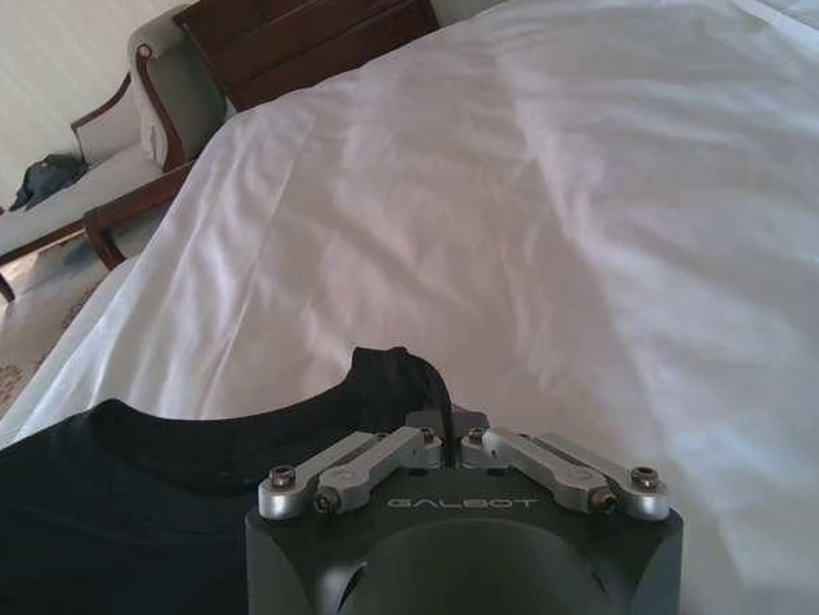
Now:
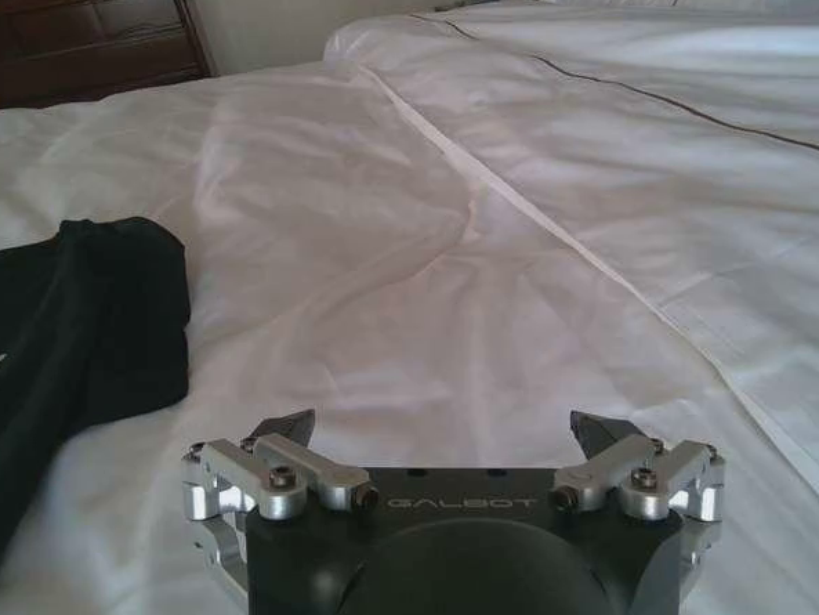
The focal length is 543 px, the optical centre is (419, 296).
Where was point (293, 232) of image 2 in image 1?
[762, 298]
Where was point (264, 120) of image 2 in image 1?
[593, 87]
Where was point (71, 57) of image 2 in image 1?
[301, 14]
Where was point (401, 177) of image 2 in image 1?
out of view
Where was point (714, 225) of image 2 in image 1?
out of view
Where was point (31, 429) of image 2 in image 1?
out of view
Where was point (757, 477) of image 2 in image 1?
out of view
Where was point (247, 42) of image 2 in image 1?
out of view
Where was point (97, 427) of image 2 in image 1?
out of view
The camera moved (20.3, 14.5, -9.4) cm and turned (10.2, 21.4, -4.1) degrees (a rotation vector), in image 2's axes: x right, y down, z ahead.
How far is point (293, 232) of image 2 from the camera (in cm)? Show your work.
Match in image 1: (762, 298)
Lens distortion: small
With the camera's turn undone = (762, 298) rotated by (-10.2, -21.4, 4.1) degrees = (523, 405)
Shift in x = 523 - 293 = 230 px
Pixels from centre = 523 - 419 = 104 px
Depth = (focal length · move right - pixels from centre · move ahead) / shift = (543 · 20.3 - 104 · (-9.4)) / 230 = (11022.9 - (-977.6)) / 230 = 12000.5 / 230 = 52.2 cm
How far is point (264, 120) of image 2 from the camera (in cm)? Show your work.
Match in image 1: (593, 87)
Lens distortion: small
With the camera's turn undone = (593, 87) rotated by (-10.2, -21.4, 4.1) degrees = (391, 205)
Shift in x = 391 - 264 = 127 px
Pixels from centre = 391 - 419 = -28 px
Depth = (focal length · move right - pixels from centre · move ahead) / shift = (543 · 20.3 - (-28) · (-9.4)) / 127 = (11022.9 - 263.2) / 127 = 10759.7 / 127 = 84.7 cm
